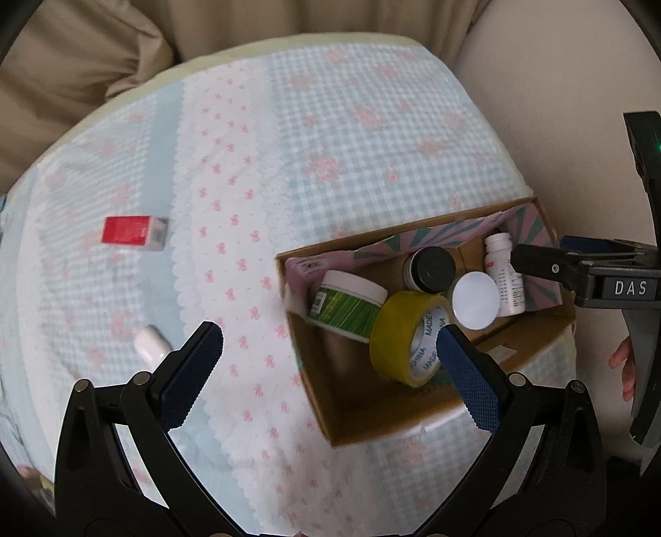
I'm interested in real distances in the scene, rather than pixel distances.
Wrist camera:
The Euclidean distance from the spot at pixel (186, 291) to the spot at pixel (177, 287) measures 1.4 cm.
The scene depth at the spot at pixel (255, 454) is 20.6 cm.
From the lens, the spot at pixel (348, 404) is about 23.4 cm away.
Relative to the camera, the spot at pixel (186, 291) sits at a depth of 25.8 cm.
